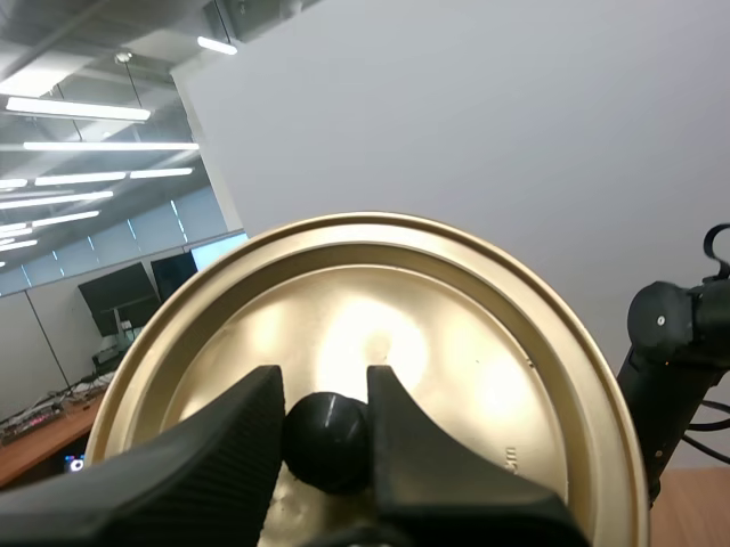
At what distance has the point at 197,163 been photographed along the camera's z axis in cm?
361.9

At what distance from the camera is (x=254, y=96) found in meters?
0.704

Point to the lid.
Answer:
(479, 342)

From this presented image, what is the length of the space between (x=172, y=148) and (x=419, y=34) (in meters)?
3.615

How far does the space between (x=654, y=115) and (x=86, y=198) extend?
432.9 cm

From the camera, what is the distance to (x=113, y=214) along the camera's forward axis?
382.3 cm

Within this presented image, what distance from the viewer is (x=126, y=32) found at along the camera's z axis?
250.2 cm

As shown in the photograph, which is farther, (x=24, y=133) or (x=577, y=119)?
(x=24, y=133)

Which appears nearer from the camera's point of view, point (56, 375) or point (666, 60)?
point (666, 60)

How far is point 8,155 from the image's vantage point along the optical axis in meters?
3.285

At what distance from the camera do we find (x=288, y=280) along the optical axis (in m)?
0.165

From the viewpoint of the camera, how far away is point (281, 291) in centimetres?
16.4

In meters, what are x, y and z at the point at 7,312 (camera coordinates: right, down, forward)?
(-2.100, 0.232, 2.521)

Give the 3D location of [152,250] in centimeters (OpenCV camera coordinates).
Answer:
(-189.0, -19.2, 377.8)

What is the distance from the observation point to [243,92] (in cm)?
70.9

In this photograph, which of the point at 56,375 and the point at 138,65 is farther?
the point at 138,65

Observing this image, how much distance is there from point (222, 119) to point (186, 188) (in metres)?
3.351

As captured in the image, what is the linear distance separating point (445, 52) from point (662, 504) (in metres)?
0.654
